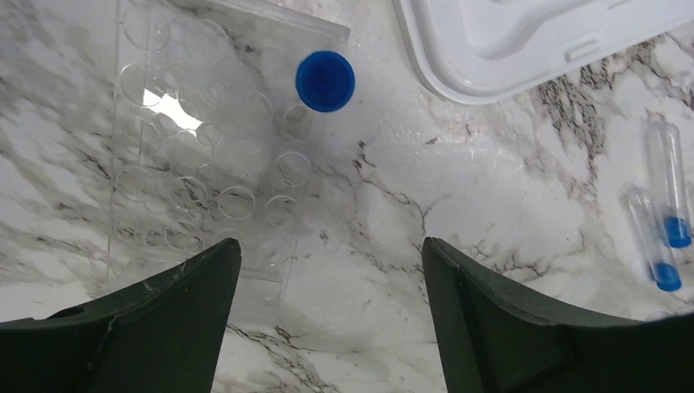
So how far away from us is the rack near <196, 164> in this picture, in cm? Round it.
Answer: 17
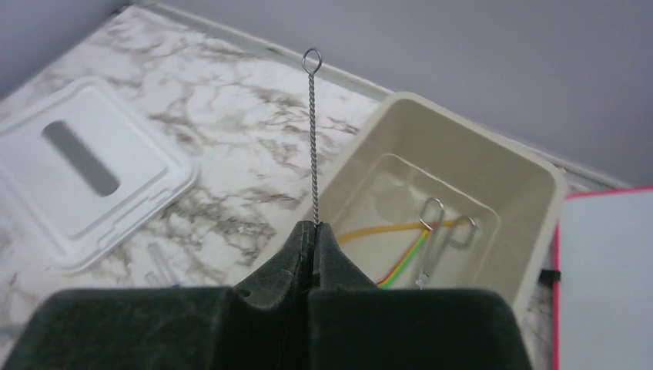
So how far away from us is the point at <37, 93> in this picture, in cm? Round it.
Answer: 54
